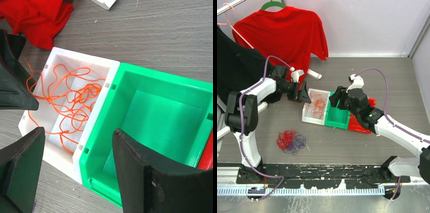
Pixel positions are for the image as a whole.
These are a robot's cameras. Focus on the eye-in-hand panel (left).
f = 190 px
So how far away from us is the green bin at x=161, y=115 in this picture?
300 millimeters
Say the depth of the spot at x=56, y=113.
348 millimeters
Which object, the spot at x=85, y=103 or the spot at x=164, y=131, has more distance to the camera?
the spot at x=85, y=103
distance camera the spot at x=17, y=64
321 millimeters
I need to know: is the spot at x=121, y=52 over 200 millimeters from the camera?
yep
